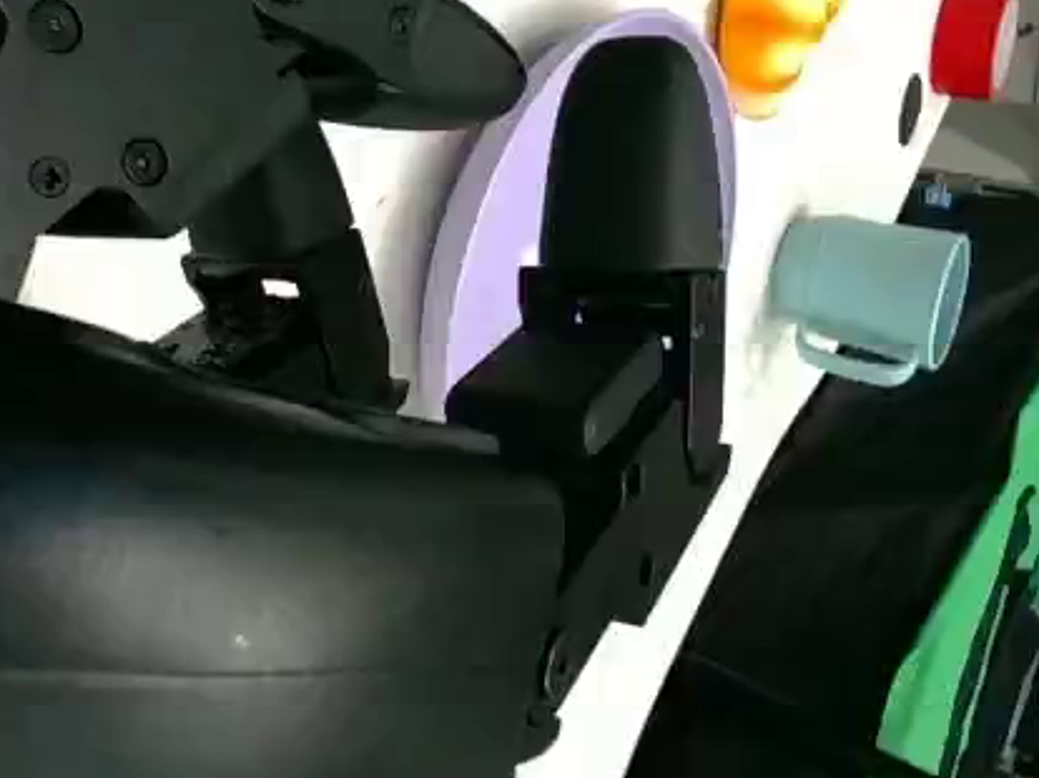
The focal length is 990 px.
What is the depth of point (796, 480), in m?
1.015
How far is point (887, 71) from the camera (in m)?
0.684
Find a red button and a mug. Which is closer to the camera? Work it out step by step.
Red button: at (980, 41), depth ~ 76.1 cm
Mug: at (882, 294), depth ~ 54.7 cm
Comparison: 54.7 < 76.1
Answer: mug
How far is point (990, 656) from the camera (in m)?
1.227
